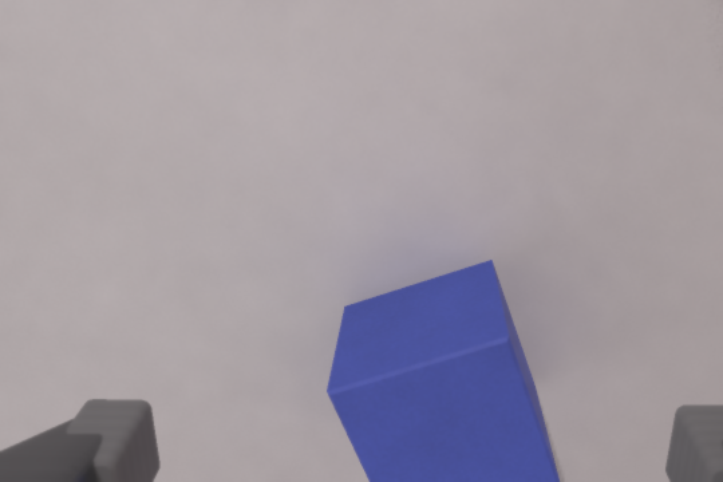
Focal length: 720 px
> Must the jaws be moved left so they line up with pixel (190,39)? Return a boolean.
True
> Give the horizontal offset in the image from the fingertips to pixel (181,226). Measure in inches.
2.0 inches to the left.
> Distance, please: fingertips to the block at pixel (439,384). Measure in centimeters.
2.5 centimeters.
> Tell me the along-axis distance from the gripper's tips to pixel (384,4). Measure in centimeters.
5.9 centimeters.
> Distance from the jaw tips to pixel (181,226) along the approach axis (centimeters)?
5.9 centimeters.
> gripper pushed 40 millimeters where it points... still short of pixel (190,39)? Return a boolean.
True
